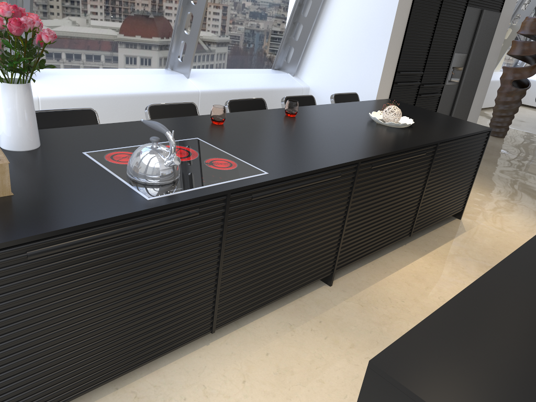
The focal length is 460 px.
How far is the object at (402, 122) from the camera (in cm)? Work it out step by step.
Endpoints: (369, 113), (413, 123)
True size ≈ 34.7 cm
Size in pixels = sqrt((413 - 369)^2 + (123 - 113)^2) = 45 px
Distance from the camera = focal length * true size / size in pixels = 460 * 34.7 / 45 = 354.7 cm
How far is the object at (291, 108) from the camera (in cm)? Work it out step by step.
Endpoints: (292, 100), (292, 116)
True size ≈ 11.8 cm
Size in pixels = 116 - 100 = 16 px
Distance from the camera = focal length * true size / size in pixels = 460 * 11.8 / 16 = 339.2 cm
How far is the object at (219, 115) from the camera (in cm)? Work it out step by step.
Endpoints: (218, 104), (218, 124)
True size ≈ 12.2 cm
Size in pixels = 124 - 104 = 20 px
Distance from the camera = focal length * true size / size in pixels = 460 * 12.2 / 20 = 280.6 cm
